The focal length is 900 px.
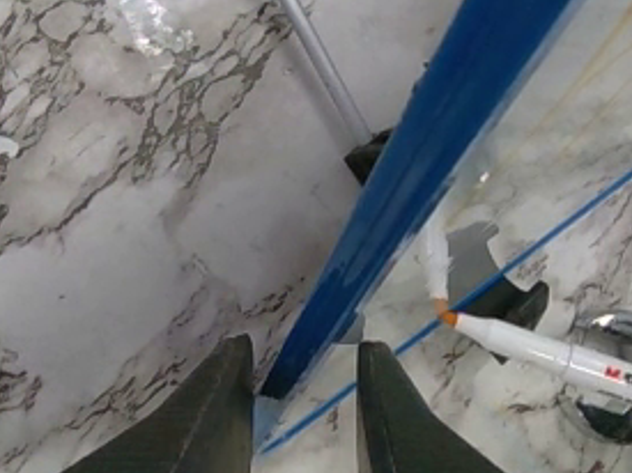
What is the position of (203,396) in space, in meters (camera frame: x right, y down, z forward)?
(-0.014, 0.020, 0.116)

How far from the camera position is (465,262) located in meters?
0.24

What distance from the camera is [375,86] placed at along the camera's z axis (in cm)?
26.1

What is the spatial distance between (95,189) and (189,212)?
25mm

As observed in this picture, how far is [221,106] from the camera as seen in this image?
0.24 meters

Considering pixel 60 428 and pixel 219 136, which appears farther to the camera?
pixel 219 136

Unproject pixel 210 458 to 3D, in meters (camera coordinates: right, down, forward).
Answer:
(-0.012, 0.024, 0.100)

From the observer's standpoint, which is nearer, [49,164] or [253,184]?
[49,164]

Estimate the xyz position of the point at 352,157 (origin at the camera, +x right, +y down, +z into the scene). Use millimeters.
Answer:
(10, -22, 252)

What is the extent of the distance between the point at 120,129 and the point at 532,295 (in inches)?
4.80

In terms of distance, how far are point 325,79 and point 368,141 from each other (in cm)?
2.1

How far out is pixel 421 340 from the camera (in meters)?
0.26

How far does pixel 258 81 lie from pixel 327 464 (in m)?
0.11

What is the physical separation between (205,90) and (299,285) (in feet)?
0.19

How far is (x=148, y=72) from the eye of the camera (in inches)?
9.18

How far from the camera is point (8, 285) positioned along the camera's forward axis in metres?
0.22

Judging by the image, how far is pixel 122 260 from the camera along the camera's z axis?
0.747ft

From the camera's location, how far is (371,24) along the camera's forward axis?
0.855 feet

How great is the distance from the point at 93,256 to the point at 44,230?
13mm

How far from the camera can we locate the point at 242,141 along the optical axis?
0.24m
